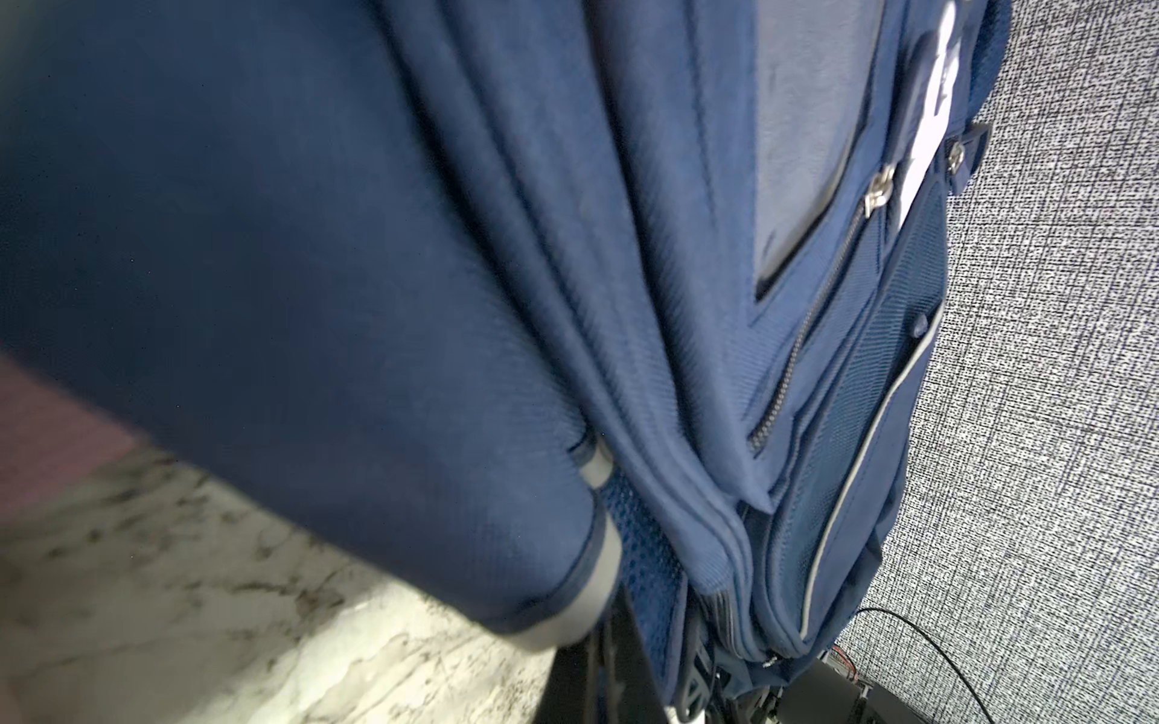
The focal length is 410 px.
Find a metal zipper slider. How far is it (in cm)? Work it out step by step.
Position in the image: (879, 192)
Endpoints: (868, 218), (891, 164)
Size in pixels = √((891 - 868)² + (218 - 164)²) = 59 px
True size ≈ 1.7 cm
Depth = focal length · true size / size in pixels = 410 · 1.7 / 59 = 11.8 cm
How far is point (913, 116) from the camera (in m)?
0.118
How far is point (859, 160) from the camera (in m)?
0.105
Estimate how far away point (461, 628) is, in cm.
10.9
